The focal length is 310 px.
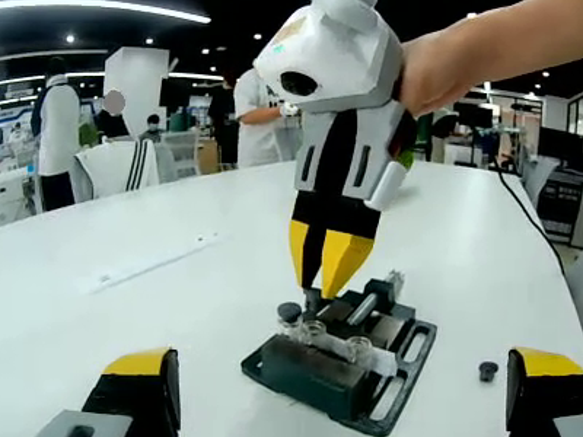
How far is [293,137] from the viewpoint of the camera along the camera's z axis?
68.10 inches

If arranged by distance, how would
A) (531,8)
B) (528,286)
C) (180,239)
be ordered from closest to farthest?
1. (531,8)
2. (528,286)
3. (180,239)

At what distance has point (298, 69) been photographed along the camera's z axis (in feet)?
0.52

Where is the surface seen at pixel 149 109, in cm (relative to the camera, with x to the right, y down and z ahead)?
(-226.3, -166.9, 425.7)

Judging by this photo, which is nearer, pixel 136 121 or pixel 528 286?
pixel 528 286

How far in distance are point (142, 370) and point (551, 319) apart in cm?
44.0

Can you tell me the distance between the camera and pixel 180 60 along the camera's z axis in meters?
4.78

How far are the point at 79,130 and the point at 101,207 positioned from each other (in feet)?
8.05

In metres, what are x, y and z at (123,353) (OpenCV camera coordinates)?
(-0.180, 0.136, 0.265)

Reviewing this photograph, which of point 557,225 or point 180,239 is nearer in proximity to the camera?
point 180,239

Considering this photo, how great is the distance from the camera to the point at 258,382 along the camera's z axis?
0.24 meters

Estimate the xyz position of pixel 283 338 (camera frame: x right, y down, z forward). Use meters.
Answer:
(-0.008, 0.096, 0.235)

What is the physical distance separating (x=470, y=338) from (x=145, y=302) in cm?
39.9

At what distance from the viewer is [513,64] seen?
171 mm

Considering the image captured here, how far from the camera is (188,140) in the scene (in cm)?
277.8

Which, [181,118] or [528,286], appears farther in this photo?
[181,118]

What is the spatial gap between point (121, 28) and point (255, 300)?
4883 millimetres

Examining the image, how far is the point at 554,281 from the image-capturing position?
0.37 meters

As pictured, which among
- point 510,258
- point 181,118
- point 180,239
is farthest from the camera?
point 181,118

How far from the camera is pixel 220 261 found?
19.31 inches

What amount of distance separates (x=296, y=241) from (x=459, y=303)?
26.6cm

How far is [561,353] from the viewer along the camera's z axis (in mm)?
218

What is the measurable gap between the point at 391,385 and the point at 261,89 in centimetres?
165.9
